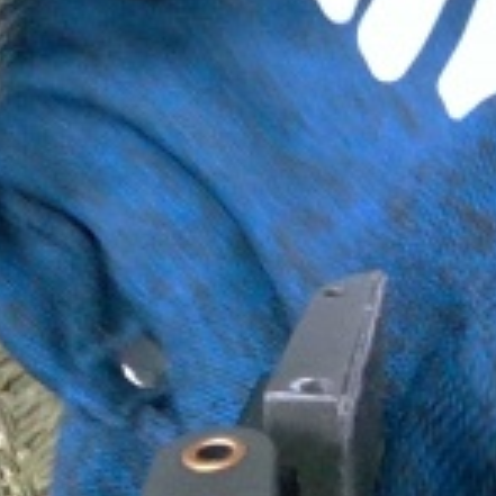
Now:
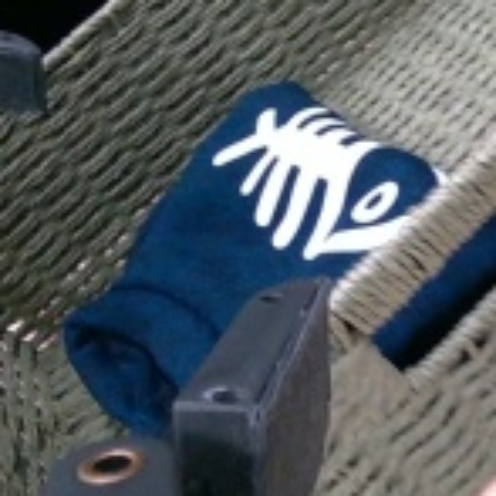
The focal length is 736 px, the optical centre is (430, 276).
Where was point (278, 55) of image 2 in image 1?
out of view
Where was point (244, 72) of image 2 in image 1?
out of view
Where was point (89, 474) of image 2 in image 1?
on the gripper
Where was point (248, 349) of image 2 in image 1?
on the gripper
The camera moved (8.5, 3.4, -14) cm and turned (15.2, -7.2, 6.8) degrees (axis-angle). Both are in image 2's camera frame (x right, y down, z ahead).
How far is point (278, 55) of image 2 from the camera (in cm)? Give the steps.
Same point in image 1: out of view, so can't triangulate
Depth ≈ 41.8 cm
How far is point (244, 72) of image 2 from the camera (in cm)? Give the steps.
Same point in image 1: out of view, so can't triangulate
Depth ≈ 41.1 cm
